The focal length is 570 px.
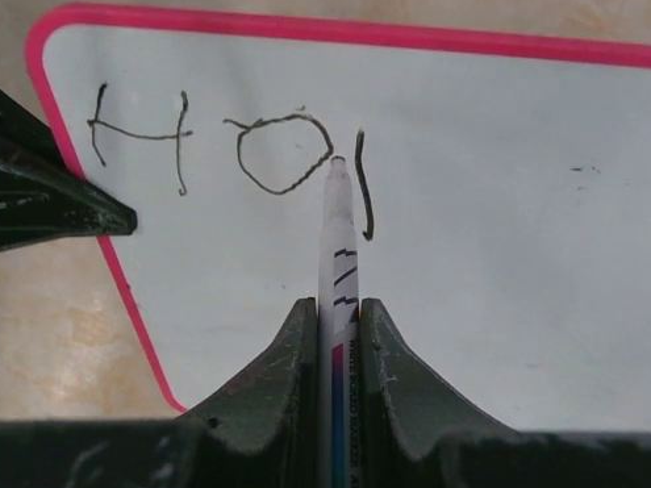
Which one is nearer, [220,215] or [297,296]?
[220,215]

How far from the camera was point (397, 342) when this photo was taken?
4.18 inches

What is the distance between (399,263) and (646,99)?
0.383 ft

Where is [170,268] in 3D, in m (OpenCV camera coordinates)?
(-0.074, 0.012, 0.277)

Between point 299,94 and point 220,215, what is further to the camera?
point 220,215

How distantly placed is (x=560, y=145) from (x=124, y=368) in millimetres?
336

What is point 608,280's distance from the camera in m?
0.239

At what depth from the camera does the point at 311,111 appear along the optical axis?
0.202m

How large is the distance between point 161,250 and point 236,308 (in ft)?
0.160

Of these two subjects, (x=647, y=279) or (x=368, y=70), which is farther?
(x=647, y=279)

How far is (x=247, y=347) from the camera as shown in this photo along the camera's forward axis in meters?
0.317

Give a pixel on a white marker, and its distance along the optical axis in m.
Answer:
(338, 253), 0.147 m

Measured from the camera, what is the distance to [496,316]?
267 mm

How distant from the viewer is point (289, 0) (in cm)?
40.0

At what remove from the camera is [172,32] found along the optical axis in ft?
0.619

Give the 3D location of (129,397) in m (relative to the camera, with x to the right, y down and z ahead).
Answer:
(-0.138, 0.109, 0.412)

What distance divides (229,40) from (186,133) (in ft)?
0.145

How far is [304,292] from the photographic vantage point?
0.275 meters
